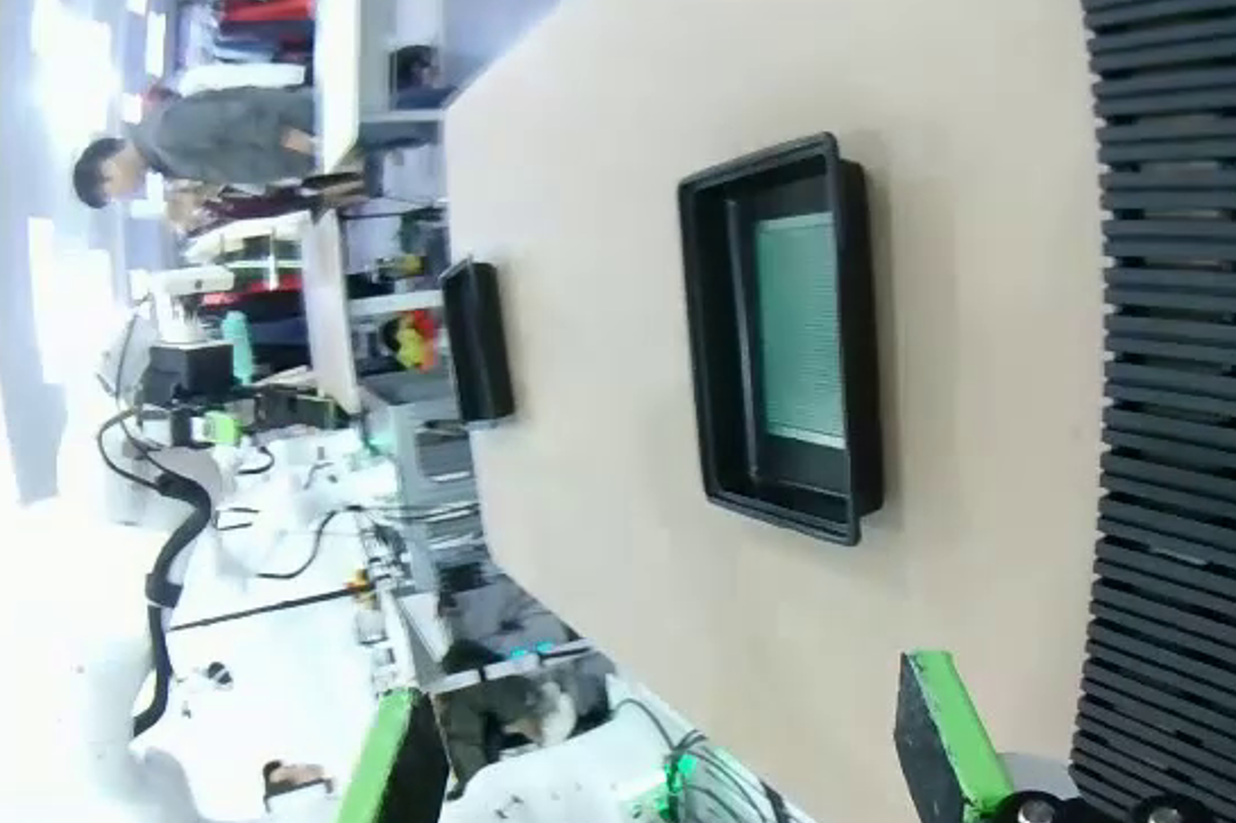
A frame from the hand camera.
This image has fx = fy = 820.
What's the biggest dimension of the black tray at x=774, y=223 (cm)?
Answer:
19.3 centimeters.
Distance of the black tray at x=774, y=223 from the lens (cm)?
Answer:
43.2 centimeters.
